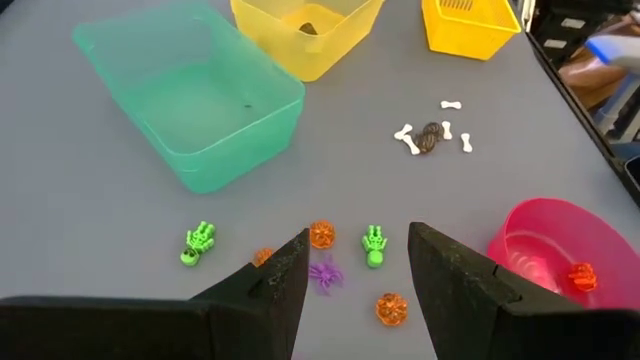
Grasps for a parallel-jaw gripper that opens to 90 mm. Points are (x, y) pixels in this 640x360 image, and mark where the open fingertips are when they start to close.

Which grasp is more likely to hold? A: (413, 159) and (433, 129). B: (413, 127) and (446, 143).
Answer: B

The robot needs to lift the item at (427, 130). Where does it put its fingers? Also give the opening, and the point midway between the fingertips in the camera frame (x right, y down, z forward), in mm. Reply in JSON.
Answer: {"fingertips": [[411, 128], [445, 148]], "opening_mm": 42, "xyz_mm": [115, -50, 354]}

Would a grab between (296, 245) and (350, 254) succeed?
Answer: No

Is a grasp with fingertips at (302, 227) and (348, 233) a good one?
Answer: Yes

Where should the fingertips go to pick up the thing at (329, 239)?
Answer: [[304, 234], [345, 235]]

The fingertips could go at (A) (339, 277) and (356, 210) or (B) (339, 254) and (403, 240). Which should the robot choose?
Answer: B

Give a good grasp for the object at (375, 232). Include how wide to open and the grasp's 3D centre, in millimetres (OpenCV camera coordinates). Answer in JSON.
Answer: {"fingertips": [[350, 249], [395, 244]], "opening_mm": 40, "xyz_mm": [42, 53, 272]}

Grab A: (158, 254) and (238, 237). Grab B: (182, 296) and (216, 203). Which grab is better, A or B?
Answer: A

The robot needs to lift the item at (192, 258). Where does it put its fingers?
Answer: [[172, 243], [227, 247]]

